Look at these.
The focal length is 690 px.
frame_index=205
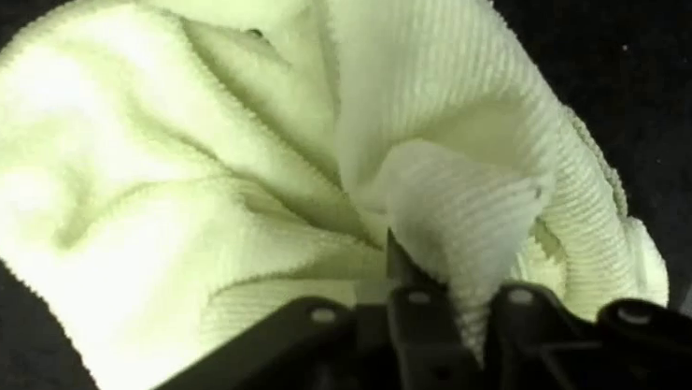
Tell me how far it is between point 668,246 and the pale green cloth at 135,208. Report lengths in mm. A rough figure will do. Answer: 186 mm
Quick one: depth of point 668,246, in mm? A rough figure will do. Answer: 252 mm
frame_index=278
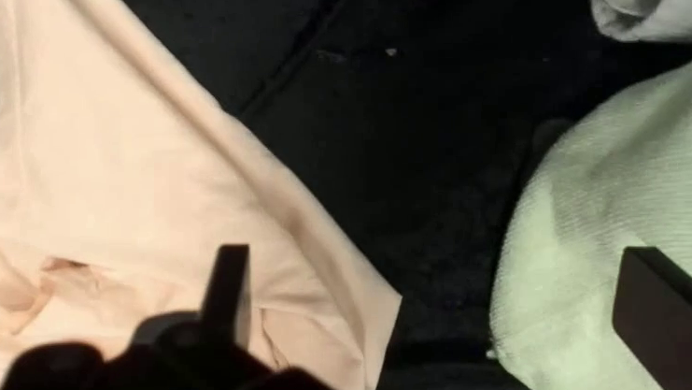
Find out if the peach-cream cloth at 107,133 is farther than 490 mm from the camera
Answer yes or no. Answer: no
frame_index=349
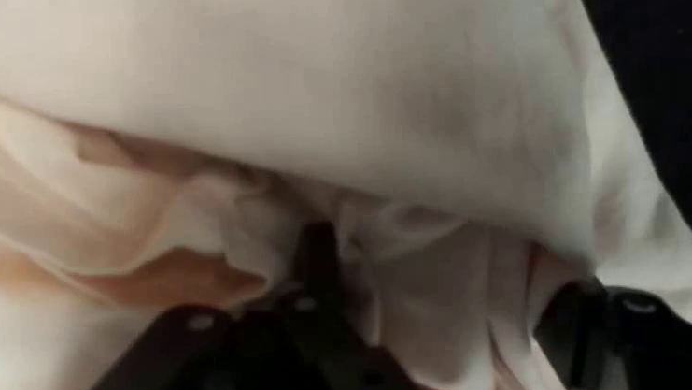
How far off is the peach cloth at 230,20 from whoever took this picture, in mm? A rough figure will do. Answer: 137 mm
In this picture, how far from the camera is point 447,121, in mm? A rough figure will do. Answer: 146 mm
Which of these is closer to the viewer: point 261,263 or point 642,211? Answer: point 261,263
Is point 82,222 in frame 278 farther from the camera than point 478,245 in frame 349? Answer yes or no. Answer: yes
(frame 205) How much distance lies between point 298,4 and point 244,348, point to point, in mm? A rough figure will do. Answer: 95 mm
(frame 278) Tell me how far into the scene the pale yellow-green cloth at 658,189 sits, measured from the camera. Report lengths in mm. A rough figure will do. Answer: 280 mm
